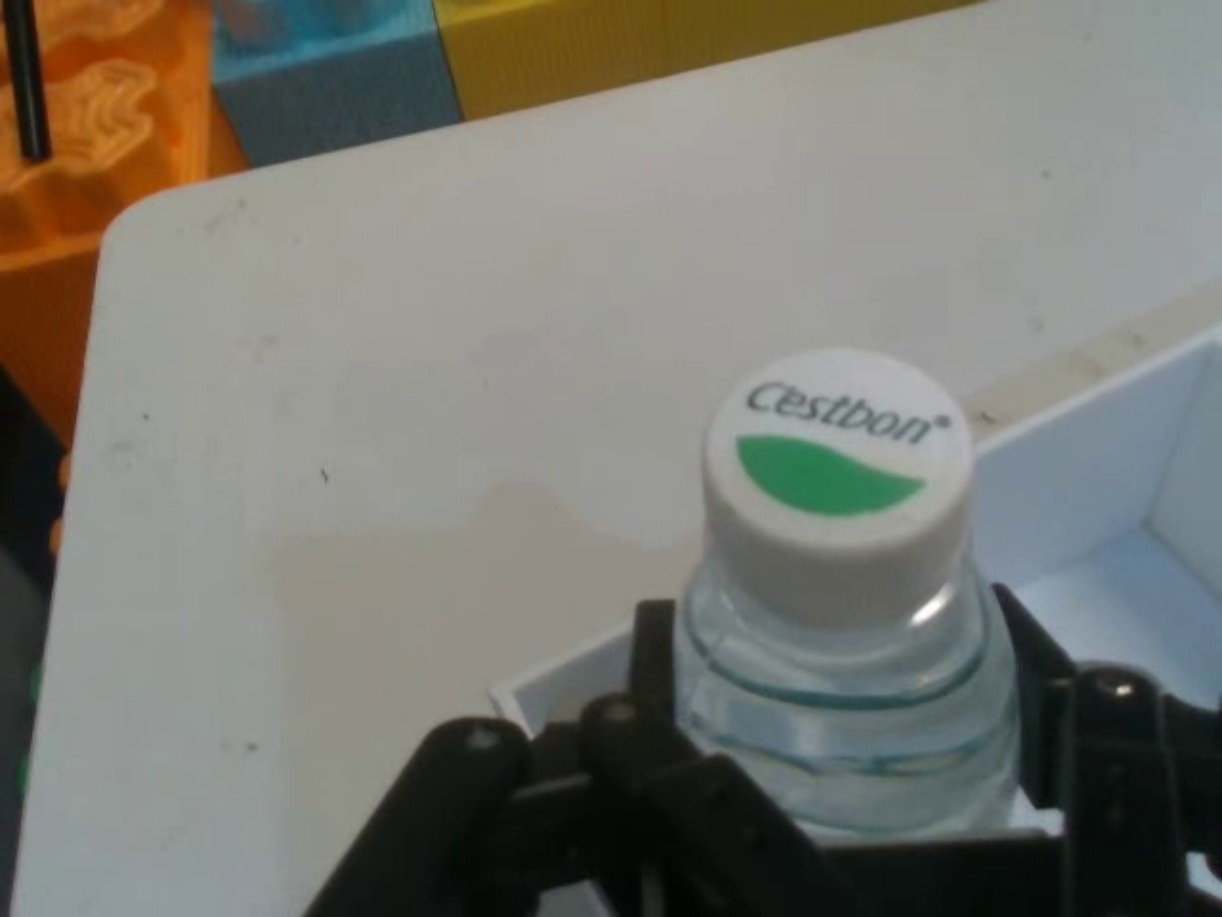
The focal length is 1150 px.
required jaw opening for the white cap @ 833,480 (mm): 31
